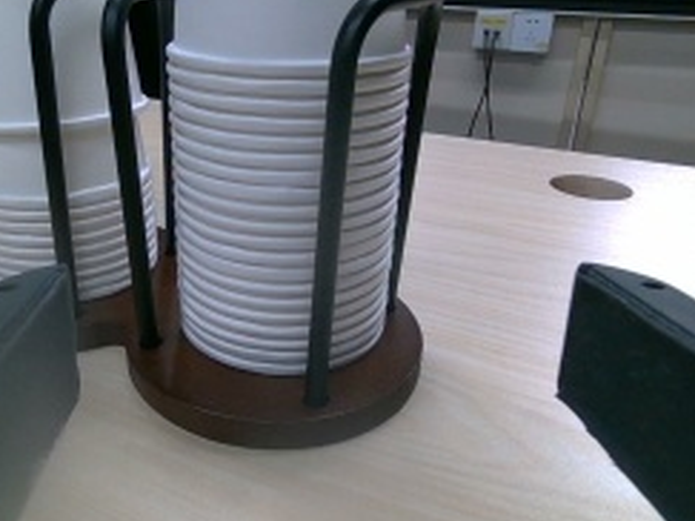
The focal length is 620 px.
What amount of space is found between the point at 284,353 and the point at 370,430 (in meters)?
0.036

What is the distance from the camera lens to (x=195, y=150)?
0.582 feet

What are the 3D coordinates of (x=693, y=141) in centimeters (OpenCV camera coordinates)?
(77.9, -27.1, 152.3)

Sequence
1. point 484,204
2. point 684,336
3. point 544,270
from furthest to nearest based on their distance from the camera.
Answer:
point 484,204 → point 544,270 → point 684,336

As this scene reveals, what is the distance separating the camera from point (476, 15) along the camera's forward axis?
154.8 centimetres

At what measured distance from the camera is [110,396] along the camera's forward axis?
20.4 centimetres

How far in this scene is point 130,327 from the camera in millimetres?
223

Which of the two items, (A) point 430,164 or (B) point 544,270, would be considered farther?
(A) point 430,164

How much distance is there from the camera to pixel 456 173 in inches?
17.58

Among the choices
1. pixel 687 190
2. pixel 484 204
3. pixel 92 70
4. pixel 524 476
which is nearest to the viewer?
pixel 524 476

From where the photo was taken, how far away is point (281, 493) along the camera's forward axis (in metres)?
0.173

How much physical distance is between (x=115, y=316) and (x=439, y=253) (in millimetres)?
166

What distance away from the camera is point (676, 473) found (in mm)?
68

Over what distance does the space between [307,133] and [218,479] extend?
0.332ft

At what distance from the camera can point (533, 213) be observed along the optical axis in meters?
0.381

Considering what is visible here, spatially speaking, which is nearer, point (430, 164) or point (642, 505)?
point (642, 505)

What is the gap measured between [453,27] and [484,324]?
4.874 feet

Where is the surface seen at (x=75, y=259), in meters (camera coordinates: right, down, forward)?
(-0.103, -0.001, 0.225)

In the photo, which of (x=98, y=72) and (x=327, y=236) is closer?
(x=327, y=236)

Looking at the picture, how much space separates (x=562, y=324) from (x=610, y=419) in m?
0.198

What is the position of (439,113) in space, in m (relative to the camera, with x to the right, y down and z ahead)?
(0.237, -0.393, 1.701)

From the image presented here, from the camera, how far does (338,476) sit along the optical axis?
181 mm

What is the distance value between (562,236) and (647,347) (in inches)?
11.66
